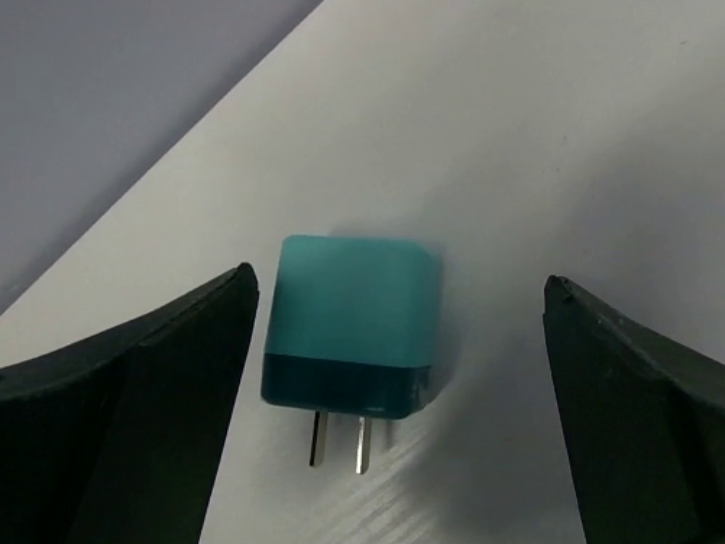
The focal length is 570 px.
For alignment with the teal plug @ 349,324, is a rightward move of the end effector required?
Nope.
